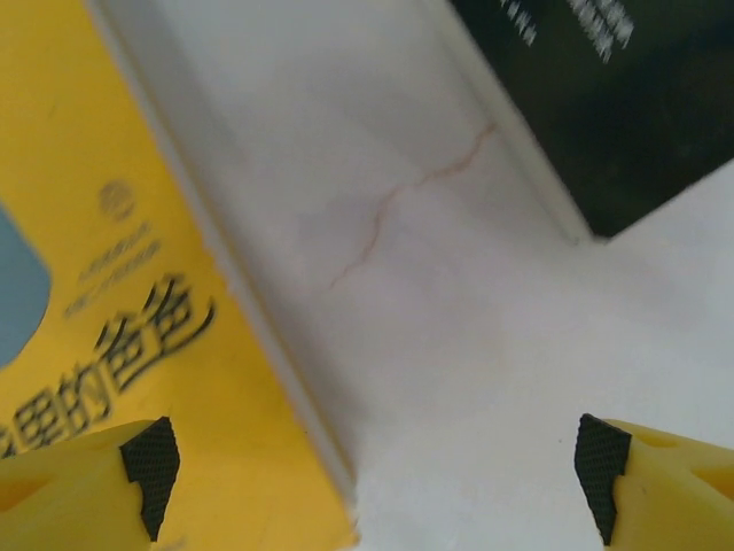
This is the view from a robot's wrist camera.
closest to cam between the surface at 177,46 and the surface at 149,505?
surface at 149,505
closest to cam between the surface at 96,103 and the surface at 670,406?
surface at 96,103
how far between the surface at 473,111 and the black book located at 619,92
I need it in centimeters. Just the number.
3.8
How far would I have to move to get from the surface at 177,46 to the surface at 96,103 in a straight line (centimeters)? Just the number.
2.8
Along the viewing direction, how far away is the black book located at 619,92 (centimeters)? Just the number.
11.7
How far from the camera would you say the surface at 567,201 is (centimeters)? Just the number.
12.1
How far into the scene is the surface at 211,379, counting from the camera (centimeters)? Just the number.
11.3
